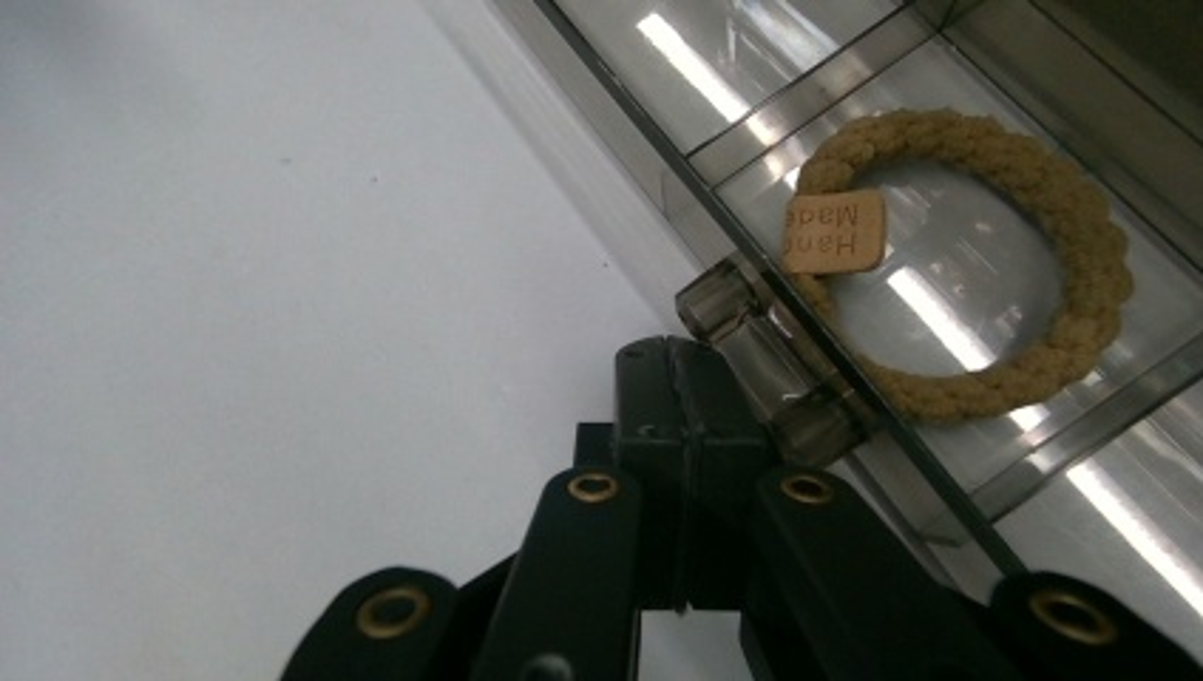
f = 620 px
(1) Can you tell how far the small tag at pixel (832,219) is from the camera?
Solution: The depth of the small tag at pixel (832,219) is 10.4cm.
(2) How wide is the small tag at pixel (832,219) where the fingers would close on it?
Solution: The small tag at pixel (832,219) has a width of 1.6cm.
